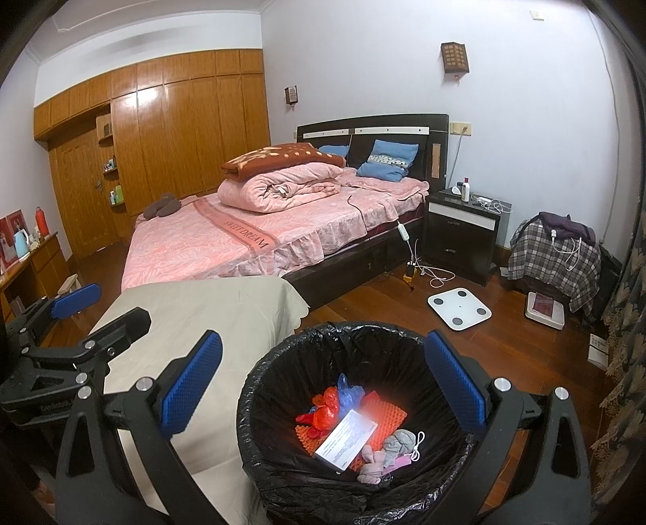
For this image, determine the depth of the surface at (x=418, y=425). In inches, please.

~13.1 in

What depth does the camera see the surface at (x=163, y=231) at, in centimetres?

~131.0 cm

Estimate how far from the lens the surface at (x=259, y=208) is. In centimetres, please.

~127.5 cm

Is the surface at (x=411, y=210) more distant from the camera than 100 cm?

yes

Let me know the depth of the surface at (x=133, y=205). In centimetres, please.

~250.2 cm

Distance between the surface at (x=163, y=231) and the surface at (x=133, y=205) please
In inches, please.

~79.2 in

